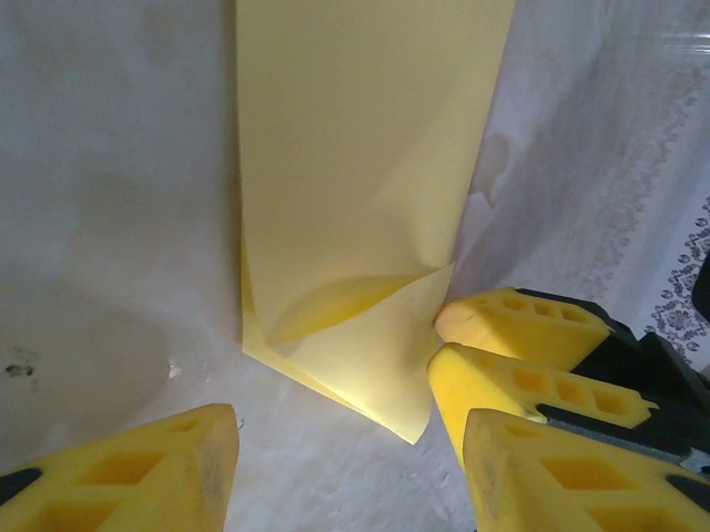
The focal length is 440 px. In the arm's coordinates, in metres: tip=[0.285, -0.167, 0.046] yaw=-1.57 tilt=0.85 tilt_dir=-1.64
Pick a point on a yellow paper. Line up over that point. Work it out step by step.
Yellow paper: pixel (363, 94)
Where the gripper would land: (256, 360)
Gap right in the image ~ 0.039 m
Gap up in the image ~ 0.061 m
Image right, in the arm's axes = (cos(yaw), sin(yaw)) = (cos(-1.57), sin(-1.57)) = (0.001, -1.000)
Image up, in the arm's axes = (-sin(yaw), cos(yaw)) = (1.000, 0.001)
Move = gap right * image right + gap up * image up = 0.039 * (0.001, -1.000) + 0.061 * (1.000, 0.001) = (0.061, -0.039) m
Target = tip + move = (0.285, -0.167) + (0.061, -0.039) = (0.346, -0.206) m
Distance to move = sqrt(0.061**2 + (-0.039)**2) = 0.072 m
Lined up already (within 0.02 m)? 0.072 >= 0.02, so no
